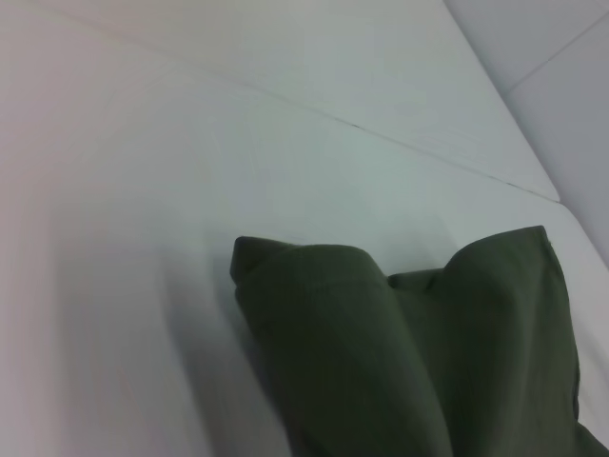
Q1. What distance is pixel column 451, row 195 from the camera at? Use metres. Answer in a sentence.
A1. Pixel column 451, row 195 is at a depth of 0.536 metres.

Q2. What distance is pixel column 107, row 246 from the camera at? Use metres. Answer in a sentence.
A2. Pixel column 107, row 246 is at a depth of 0.240 metres.

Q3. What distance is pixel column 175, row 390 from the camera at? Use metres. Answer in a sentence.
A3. Pixel column 175, row 390 is at a depth of 0.224 metres.

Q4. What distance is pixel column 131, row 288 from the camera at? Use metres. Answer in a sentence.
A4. Pixel column 131, row 288 is at a depth of 0.236 metres.

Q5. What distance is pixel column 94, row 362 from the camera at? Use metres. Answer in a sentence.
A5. Pixel column 94, row 362 is at a depth of 0.208 metres.

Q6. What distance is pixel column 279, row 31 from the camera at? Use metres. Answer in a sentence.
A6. Pixel column 279, row 31 is at a depth of 0.474 metres.

